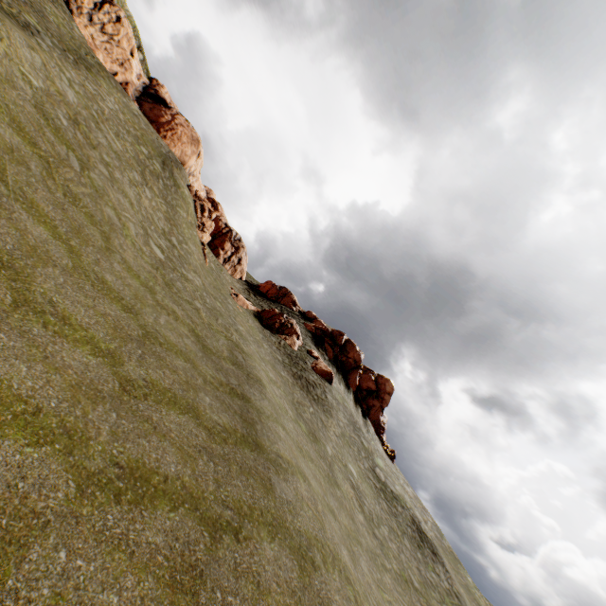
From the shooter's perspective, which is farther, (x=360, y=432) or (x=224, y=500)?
(x=360, y=432)

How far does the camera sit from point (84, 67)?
24.0 meters

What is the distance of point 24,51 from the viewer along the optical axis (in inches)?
546

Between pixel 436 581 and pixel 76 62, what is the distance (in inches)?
1773

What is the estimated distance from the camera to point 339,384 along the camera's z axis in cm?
3862

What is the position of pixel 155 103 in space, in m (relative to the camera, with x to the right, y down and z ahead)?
(-19.80, -26.81, 40.75)

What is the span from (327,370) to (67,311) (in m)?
26.6

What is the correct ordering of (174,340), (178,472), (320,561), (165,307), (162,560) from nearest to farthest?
(162,560)
(178,472)
(320,561)
(174,340)
(165,307)

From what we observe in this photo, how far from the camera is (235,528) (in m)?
7.29

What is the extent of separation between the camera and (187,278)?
20.8m

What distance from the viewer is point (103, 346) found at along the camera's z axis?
8516 mm

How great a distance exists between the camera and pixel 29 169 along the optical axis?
10.4 m

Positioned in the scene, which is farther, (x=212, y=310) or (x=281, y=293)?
(x=281, y=293)

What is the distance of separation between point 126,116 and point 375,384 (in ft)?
152

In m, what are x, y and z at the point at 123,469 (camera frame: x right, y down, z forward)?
(-3.70, 3.42, 6.24)

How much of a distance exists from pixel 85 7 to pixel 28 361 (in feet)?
155

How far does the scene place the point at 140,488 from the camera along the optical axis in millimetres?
6223

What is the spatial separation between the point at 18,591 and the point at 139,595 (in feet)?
5.80

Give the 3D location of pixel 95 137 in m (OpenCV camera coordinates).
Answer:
(-12.25, -9.74, 17.86)

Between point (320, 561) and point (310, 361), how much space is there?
24.2m

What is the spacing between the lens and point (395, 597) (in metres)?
14.6

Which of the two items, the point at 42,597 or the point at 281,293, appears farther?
the point at 281,293

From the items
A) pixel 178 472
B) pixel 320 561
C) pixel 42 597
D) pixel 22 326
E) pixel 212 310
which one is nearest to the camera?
pixel 42 597
